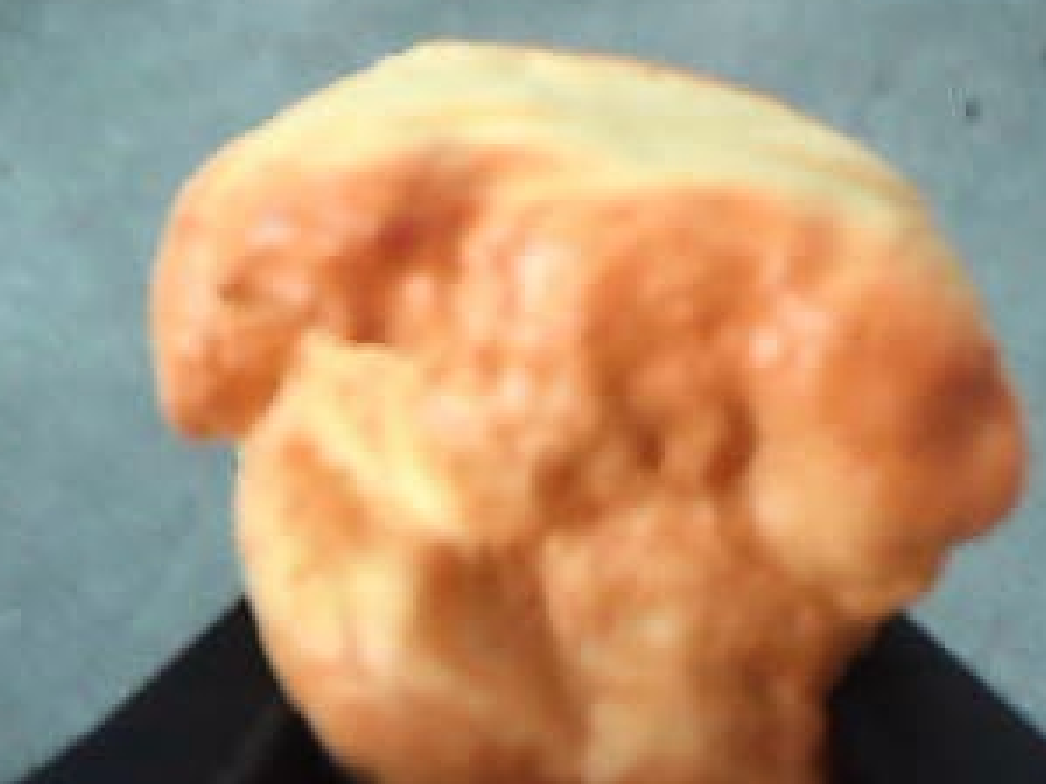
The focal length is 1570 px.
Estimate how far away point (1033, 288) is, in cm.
35.5
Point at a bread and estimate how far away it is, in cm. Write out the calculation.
Position in the image: (599, 372)
Opposite edges: (168, 231), (870, 632)
Apparent size = sqrt((870 - 168)**2 + (632 - 231)**2) = 808 px
Physical size ~ 4.4 cm
Depth = focal length * physical size / apparent size = 1570 * 4.4 / 808 = 8.5 cm
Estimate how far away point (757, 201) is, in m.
0.09
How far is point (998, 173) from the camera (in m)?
0.37
